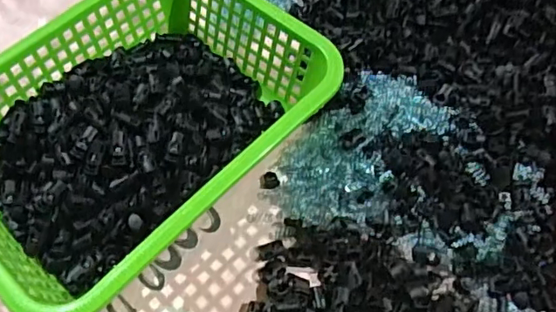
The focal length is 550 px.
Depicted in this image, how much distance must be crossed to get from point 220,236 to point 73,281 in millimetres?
116

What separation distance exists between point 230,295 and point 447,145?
207mm

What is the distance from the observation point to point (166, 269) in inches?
16.45

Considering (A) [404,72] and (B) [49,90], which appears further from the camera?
(A) [404,72]

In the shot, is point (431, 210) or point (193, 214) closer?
point (193, 214)

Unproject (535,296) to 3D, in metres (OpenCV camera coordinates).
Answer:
(0.177, 0.097, 0.407)

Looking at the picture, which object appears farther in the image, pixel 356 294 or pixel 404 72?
pixel 404 72

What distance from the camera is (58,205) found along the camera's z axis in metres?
0.402

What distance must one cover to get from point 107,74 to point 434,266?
0.994 ft

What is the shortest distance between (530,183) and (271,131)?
0.653 feet

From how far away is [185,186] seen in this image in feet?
1.328

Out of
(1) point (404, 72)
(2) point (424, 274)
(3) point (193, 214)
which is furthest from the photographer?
(1) point (404, 72)

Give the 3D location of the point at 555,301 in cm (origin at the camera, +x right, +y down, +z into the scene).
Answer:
(19.1, 10.1, 40.8)

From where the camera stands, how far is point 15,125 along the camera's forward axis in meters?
0.427

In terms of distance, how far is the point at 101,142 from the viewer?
408 mm

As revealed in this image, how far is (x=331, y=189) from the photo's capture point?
44.1cm

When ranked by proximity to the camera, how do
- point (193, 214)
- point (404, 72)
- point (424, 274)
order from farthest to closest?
point (404, 72), point (424, 274), point (193, 214)

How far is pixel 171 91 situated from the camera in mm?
452

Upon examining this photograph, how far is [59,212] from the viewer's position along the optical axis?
0.402 meters

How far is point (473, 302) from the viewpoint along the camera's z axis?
0.409 m

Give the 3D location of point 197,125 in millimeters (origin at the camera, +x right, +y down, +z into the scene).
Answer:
(-66, -25, 439)

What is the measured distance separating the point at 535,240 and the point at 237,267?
0.215 metres

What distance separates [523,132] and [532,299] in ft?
0.423
